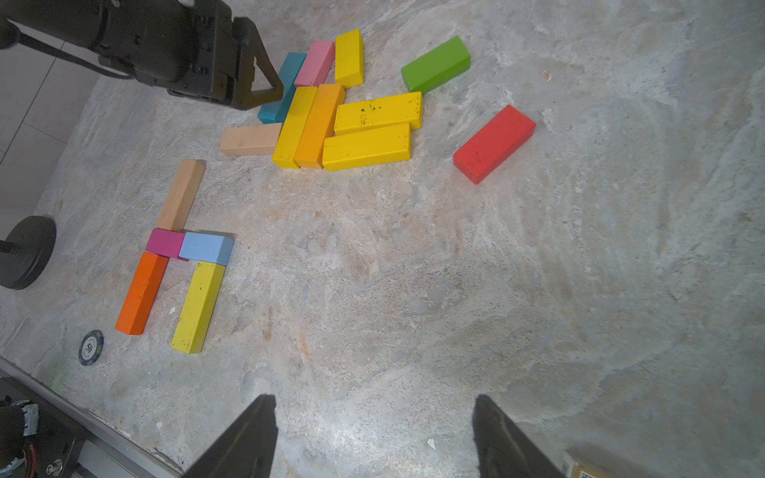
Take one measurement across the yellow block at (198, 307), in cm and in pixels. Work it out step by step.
Physical span ≈ 3.2 cm
Edges: (184, 303), (212, 311)
Apparent span = √((212 − 184)² + (311 − 303)²) = 29 px
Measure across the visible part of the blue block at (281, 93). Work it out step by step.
Physical span ≈ 9.5 cm
Edges: (268, 123), (300, 53)
Apparent span = √((300 − 268)² + (123 − 53)²) = 77 px
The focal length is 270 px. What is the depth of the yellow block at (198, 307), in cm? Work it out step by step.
Depth = focal length × physical span ÷ apparent span = 270 × 3.2 ÷ 29 = 29.8 cm
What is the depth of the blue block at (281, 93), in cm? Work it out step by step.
Depth = focal length × physical span ÷ apparent span = 270 × 9.5 ÷ 77 = 33.3 cm
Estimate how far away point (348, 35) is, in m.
0.315
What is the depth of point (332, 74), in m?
0.327
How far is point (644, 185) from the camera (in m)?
0.196
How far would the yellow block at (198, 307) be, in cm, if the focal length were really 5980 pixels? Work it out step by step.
Depth = focal length × physical span ÷ apparent span = 5980 × 3.2 ÷ 29 = 659.9 cm
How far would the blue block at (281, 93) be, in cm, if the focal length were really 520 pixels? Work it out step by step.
Depth = focal length × physical span ÷ apparent span = 520 × 9.5 ÷ 77 = 64.2 cm
